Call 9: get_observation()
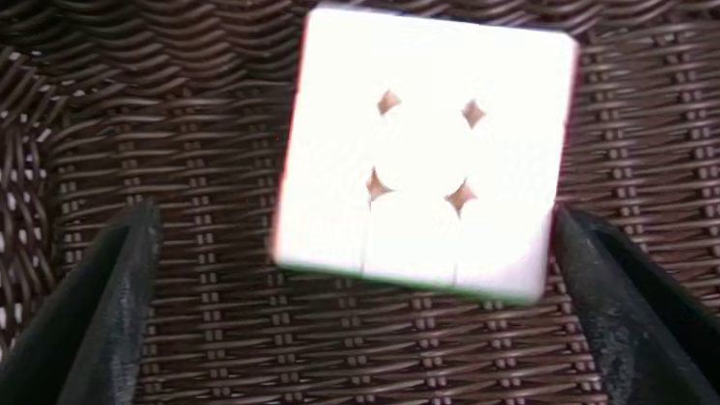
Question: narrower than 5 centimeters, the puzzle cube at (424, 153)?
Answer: no

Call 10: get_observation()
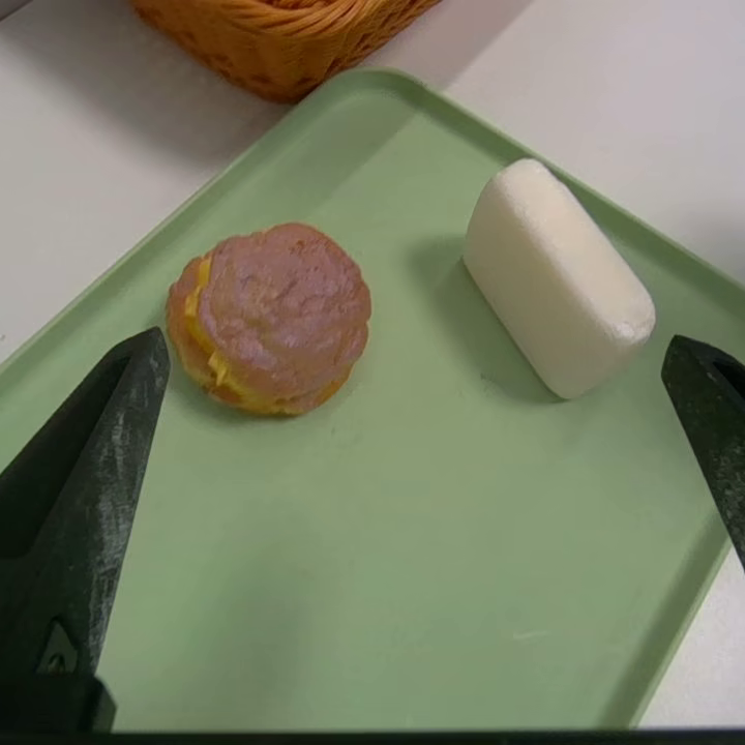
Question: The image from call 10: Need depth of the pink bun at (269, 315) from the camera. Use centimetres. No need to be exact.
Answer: 23 centimeters

